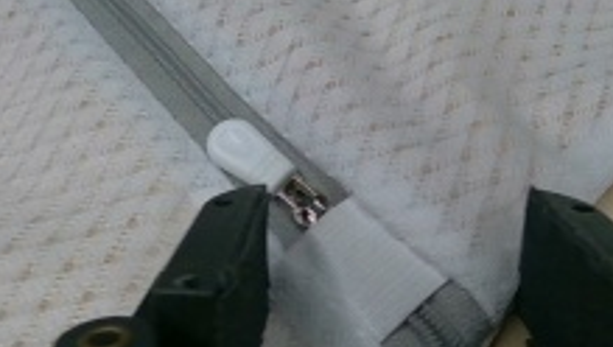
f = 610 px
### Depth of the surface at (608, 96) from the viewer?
approx. 127 mm

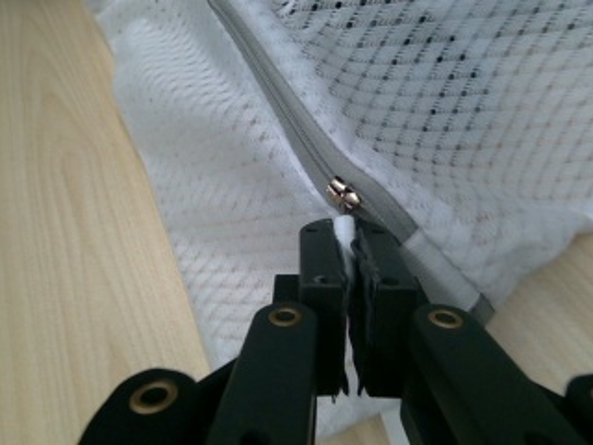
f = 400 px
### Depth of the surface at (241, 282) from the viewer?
approx. 136 mm

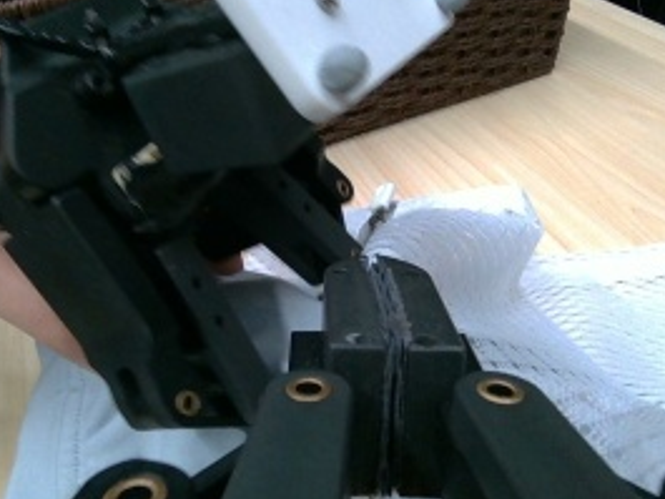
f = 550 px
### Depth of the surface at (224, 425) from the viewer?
approx. 131 mm

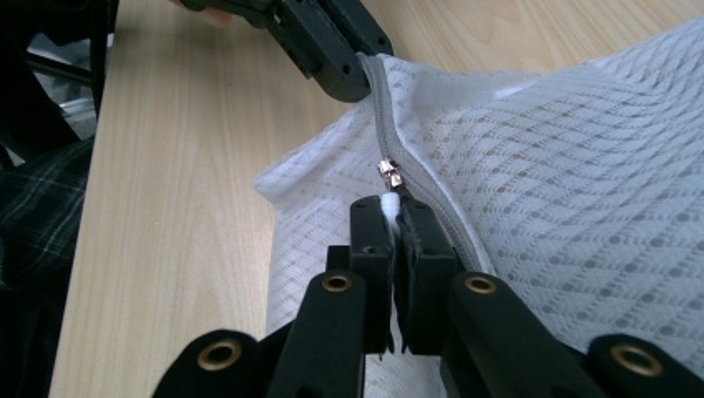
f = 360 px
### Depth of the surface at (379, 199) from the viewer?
approx. 96 mm

